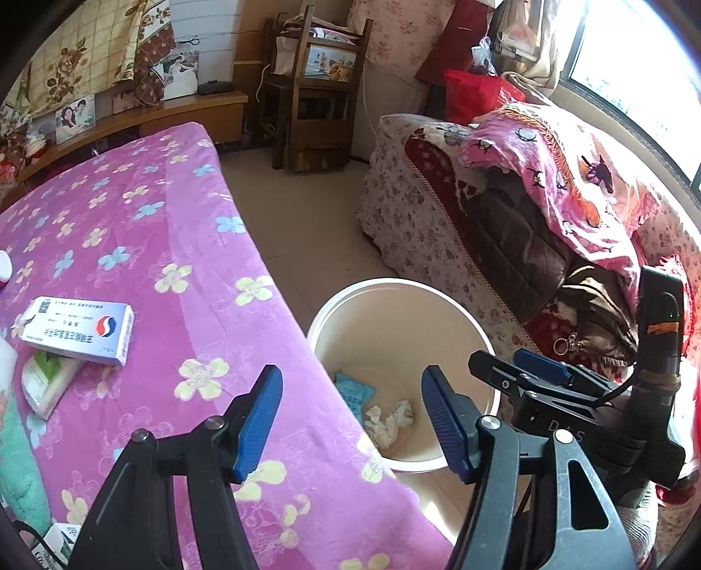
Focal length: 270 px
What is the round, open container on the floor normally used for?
It is normally used for holding rubbish.
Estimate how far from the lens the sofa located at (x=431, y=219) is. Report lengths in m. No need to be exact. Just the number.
0.67
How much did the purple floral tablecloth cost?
I can't tell the tablecloth's price from the photo.
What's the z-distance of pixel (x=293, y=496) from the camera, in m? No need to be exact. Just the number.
0.13
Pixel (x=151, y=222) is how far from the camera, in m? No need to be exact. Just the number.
0.25
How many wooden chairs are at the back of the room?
One
